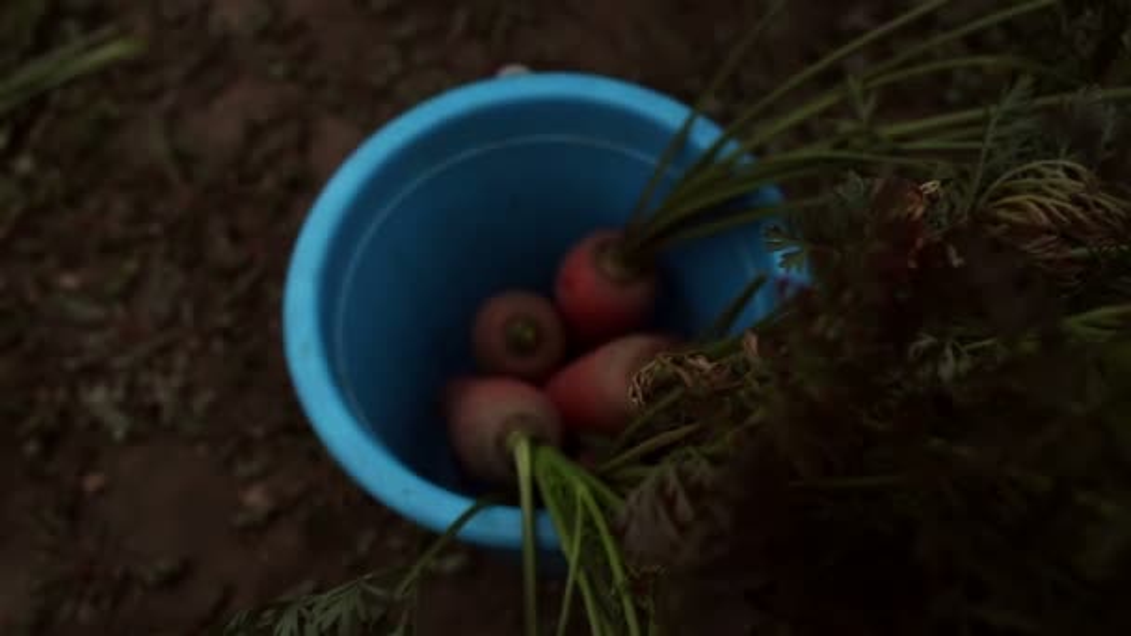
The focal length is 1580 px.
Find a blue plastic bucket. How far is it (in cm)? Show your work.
Position in the image: (467, 248)
Opposite edges: (315, 430), (646, 92)
Apparent size = sqrt((646 - 315)^2 + (430 - 92)^2) = 473 px
Real size: about 26.0 cm
Depth = focal length * real size / apparent size = 1580 * 26.0 / 473 = 86.8 cm
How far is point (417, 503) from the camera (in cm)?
76.3
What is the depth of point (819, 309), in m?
0.602
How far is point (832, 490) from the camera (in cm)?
62.0
